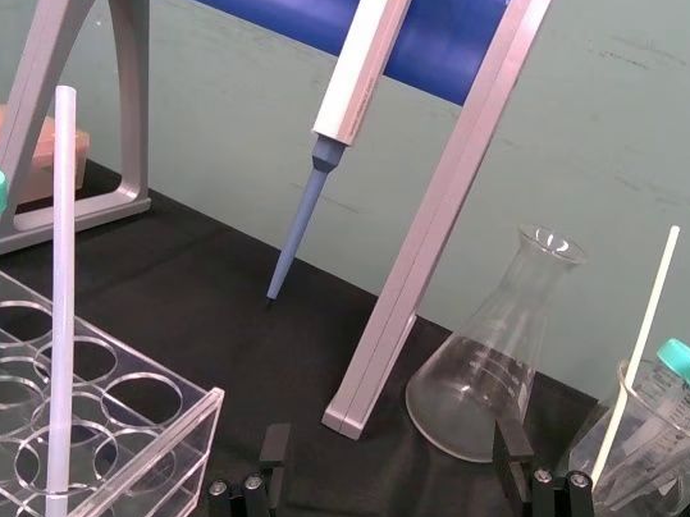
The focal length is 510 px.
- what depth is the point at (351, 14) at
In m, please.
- Roughly 0.293 m from the viewpoint.
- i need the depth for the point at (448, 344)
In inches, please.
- Somewhere near 12.9 in.
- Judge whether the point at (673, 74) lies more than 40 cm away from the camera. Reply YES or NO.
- YES
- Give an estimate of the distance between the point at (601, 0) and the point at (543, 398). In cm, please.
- My estimate is 44.9 cm.
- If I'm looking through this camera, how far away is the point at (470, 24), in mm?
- 278 mm from the camera.
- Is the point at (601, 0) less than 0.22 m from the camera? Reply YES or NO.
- NO
